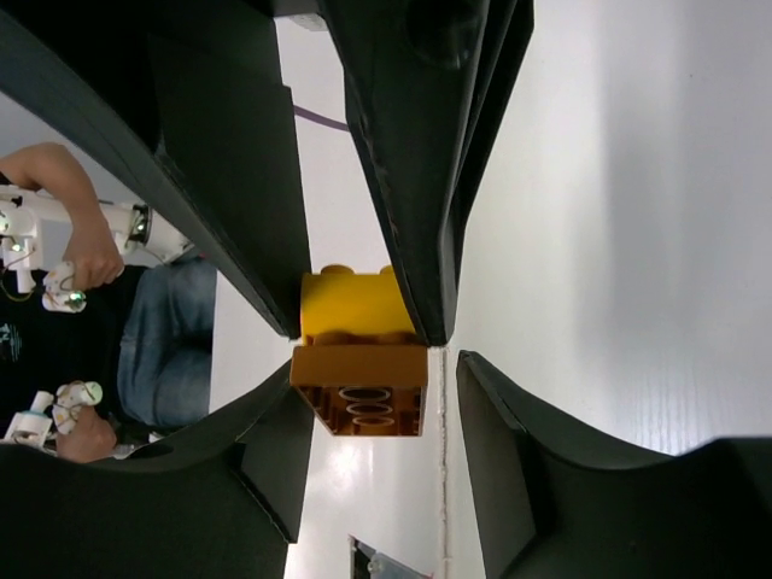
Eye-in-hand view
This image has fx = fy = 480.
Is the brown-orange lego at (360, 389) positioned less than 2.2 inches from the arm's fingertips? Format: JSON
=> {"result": true}
